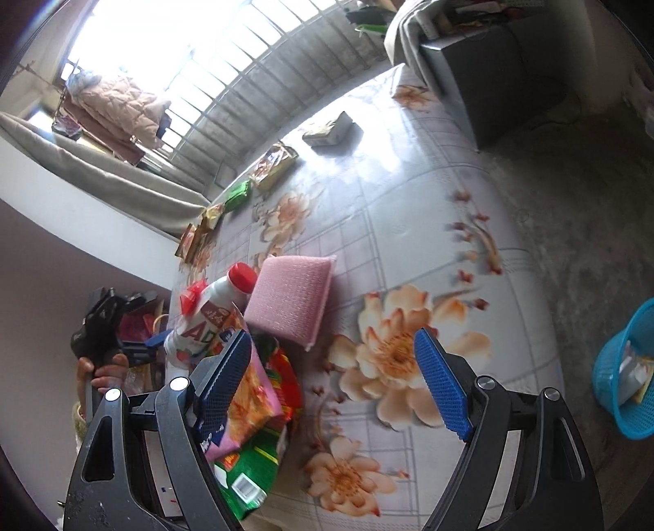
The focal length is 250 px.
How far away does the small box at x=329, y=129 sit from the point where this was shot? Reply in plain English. Its depth is about 32.2 cm.
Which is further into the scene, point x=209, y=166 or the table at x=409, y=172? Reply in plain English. That's point x=209, y=166.
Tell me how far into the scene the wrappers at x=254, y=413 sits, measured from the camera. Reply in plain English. 21.1 cm from the camera.
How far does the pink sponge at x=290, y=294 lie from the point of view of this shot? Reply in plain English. Maybe 23.0 cm.
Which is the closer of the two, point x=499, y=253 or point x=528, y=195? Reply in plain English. Going with point x=499, y=253.
